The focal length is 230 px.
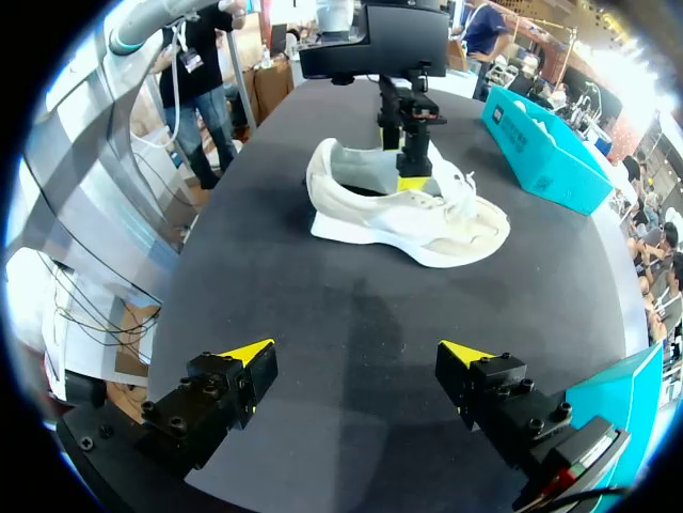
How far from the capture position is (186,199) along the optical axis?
0.977 m

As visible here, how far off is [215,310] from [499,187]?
1.805ft

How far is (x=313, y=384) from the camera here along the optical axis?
221mm

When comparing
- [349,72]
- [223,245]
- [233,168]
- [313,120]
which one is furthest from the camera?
[313,120]

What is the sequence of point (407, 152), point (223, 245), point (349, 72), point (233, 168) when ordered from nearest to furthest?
point (349, 72), point (407, 152), point (223, 245), point (233, 168)

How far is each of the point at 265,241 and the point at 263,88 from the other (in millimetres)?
1972

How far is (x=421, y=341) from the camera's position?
24.5 centimetres

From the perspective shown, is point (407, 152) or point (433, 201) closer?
point (407, 152)

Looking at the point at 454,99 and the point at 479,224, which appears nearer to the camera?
the point at 479,224

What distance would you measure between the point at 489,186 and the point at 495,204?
5.0 centimetres

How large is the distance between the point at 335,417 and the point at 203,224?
358 mm

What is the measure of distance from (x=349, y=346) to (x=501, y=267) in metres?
0.250

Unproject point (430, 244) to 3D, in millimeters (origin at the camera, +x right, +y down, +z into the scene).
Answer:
(91, -23, 266)

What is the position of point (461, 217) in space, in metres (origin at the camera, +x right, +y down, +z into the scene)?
(0.126, -0.055, 0.245)

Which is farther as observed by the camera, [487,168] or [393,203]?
[487,168]

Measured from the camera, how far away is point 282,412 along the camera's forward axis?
20.3cm

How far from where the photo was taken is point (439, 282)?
281 millimetres

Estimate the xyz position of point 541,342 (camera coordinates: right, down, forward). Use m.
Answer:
(0.278, 0.119, 0.236)

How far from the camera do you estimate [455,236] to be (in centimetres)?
25.4

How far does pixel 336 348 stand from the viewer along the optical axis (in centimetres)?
24.1

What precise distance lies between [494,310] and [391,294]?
150 millimetres

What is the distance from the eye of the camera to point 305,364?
231 millimetres

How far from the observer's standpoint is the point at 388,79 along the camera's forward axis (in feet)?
0.418
